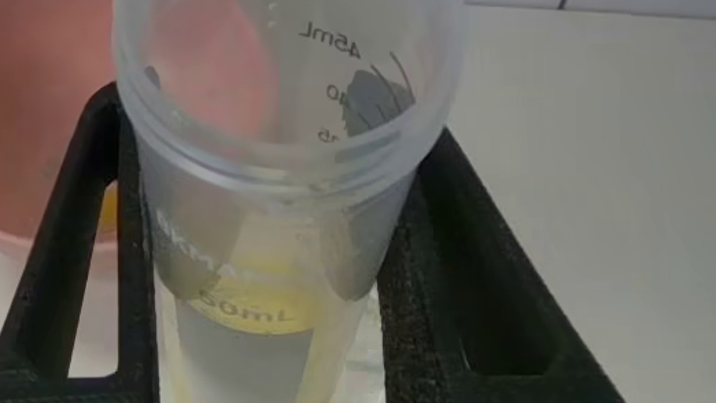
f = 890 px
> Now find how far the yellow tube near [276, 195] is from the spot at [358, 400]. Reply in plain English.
Close to 28.8 centimeters.
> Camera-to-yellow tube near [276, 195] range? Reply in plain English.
I'd estimate 9.3 centimeters.
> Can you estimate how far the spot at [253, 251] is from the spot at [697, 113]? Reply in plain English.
My estimate is 40.9 centimeters.
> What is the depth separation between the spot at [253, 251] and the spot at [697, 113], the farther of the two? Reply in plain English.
About 36.7 centimeters.
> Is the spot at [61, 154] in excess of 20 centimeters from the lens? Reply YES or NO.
YES
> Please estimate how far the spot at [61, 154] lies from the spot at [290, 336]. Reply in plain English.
Approximately 31.6 centimeters.
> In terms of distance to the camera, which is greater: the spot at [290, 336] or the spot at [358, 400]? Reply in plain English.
It would be the spot at [358, 400].
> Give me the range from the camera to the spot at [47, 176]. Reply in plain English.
39.7 centimeters, roughly.
